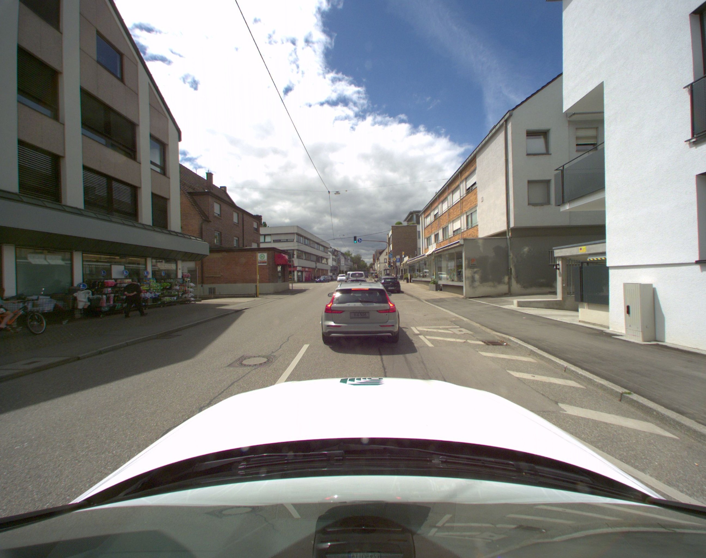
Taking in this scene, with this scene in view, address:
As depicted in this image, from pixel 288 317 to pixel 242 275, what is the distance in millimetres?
15917

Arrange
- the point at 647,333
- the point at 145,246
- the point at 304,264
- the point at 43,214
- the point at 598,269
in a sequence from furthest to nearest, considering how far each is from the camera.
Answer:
the point at 304,264 > the point at 145,246 > the point at 43,214 > the point at 598,269 > the point at 647,333

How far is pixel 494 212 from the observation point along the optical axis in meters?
16.8

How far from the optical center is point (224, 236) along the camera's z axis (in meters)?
28.7

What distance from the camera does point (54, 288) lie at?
937 cm

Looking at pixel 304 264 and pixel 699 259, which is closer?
pixel 699 259

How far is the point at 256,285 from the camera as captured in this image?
21.1 meters

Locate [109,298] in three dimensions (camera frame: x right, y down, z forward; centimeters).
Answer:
(-1036, 85, 1101)

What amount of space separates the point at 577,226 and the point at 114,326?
2200 cm

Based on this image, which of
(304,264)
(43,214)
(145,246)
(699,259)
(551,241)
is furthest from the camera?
(304,264)

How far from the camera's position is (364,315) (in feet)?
19.3

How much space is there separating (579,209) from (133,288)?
1614 centimetres

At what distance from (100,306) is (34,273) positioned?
200 cm

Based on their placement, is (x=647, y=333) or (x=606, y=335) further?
(x=606, y=335)

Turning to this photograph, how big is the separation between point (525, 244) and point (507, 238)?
3.60 ft

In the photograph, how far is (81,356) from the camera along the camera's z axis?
19.3ft

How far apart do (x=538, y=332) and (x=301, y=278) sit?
59.6 m

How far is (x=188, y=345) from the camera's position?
22.0 ft

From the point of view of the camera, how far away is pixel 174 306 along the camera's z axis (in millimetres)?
13961

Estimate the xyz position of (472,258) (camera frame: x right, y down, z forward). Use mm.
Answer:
(6571, -1091, 15145)

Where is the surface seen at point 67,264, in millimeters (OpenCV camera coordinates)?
(-10708, -462, 9731)

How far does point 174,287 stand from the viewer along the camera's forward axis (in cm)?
1461
